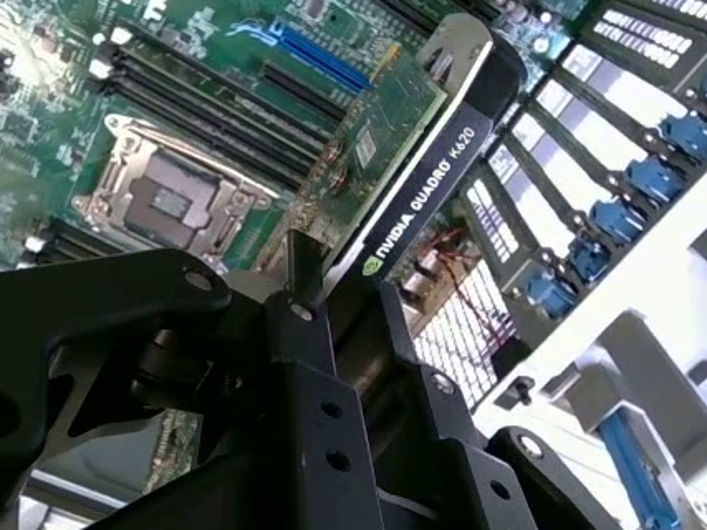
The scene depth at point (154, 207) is 0.383 metres.
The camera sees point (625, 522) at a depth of 0.587 metres.
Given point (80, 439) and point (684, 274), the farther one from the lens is point (684, 274).
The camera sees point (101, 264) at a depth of 0.096 metres.
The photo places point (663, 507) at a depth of 0.391 metres.
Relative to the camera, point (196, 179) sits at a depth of 0.376 metres.
